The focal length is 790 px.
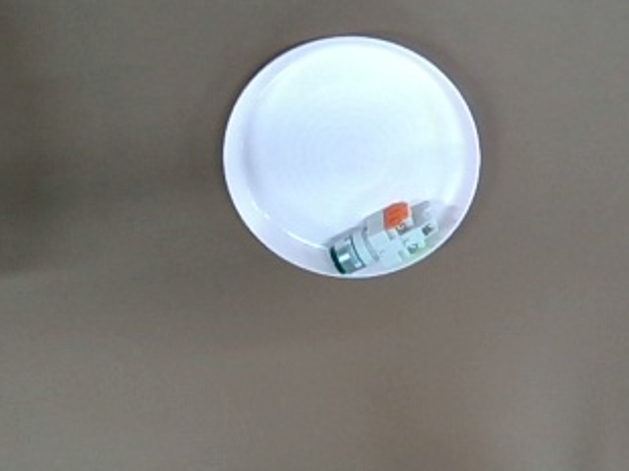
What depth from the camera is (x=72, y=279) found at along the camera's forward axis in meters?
0.651

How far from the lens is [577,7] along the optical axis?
528mm

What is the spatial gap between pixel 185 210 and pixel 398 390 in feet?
0.782

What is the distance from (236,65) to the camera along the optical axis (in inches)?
22.27

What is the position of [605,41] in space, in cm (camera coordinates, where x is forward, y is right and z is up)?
(53.7, 20.6, 13.8)

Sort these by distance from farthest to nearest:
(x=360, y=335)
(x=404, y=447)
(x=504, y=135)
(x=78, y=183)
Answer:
(x=404, y=447), (x=360, y=335), (x=78, y=183), (x=504, y=135)

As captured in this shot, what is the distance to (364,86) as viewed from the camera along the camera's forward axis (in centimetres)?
55.9

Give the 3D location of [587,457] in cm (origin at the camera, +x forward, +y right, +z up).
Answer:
(70.3, 25.5, -20.9)

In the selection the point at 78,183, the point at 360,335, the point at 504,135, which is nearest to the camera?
the point at 504,135

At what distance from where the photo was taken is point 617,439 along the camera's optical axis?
69.2 cm

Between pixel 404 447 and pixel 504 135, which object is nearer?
pixel 504 135

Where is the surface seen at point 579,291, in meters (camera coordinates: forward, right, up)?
(0.626, 0.219, -0.046)

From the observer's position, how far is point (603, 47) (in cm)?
53.8

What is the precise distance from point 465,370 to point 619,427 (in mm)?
161

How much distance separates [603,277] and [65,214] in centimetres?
42.5

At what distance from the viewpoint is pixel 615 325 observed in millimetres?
639

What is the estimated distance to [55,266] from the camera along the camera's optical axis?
647 millimetres

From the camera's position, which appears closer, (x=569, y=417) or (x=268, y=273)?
(x=268, y=273)

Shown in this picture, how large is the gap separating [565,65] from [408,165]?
134 millimetres

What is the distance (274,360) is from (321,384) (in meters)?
0.047

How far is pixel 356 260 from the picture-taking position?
0.599 m

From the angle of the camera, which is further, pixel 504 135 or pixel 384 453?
pixel 384 453

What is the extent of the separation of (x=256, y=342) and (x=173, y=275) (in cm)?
8.8
